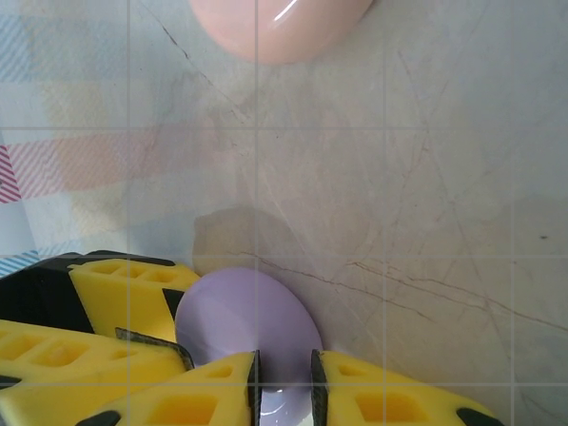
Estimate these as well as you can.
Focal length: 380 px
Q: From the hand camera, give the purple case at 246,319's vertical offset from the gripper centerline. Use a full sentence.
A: Relative to where the jaws point in the wrist view, the purple case at 246,319 is 0.007 meters up.
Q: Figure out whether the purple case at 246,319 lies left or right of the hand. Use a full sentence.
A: Compared with the jaws, the purple case at 246,319 is off to the left.
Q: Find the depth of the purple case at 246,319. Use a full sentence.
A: The purple case at 246,319 is at a depth of 0.100 meters.
